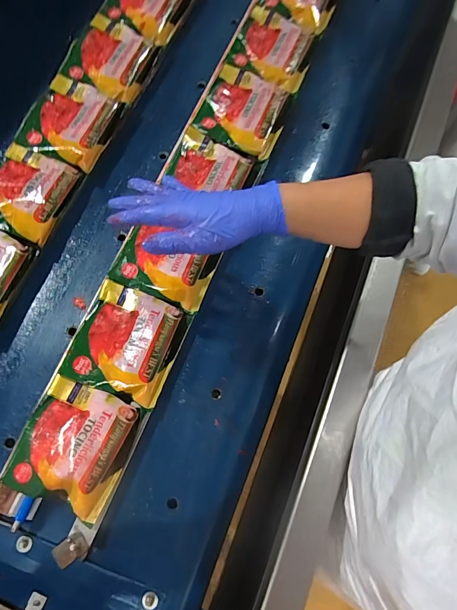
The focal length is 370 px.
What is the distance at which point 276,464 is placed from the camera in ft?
2.534

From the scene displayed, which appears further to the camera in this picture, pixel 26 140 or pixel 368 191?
pixel 26 140

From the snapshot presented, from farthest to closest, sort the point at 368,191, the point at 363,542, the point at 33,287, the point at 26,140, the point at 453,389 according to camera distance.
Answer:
the point at 26,140
the point at 33,287
the point at 368,191
the point at 363,542
the point at 453,389

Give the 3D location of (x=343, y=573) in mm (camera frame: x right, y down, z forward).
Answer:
(143, 345, 446)

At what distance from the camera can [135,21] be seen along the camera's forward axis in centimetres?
74.6

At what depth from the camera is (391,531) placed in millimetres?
218

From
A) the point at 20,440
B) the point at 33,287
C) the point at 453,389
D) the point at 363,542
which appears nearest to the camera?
the point at 453,389

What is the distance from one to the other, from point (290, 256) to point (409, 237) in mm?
199

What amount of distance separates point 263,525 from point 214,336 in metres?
0.476

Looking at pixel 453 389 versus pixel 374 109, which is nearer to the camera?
pixel 453 389

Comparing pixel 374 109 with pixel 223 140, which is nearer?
pixel 223 140

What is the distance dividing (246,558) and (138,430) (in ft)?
1.475

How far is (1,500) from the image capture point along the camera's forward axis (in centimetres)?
38.9

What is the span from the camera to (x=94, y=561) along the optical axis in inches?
15.36

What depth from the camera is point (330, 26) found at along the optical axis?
76.4 cm

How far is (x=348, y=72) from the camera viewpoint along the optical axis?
0.749 meters

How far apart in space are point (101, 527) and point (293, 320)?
369 mm

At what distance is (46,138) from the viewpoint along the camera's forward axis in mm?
606

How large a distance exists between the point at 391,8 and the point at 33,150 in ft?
2.514

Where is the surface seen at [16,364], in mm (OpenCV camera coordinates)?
(-293, 83, 470)

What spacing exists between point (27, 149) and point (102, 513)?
551 mm

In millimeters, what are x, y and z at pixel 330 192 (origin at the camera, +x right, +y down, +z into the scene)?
(90, -99, 365)

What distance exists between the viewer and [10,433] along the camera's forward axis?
437 mm
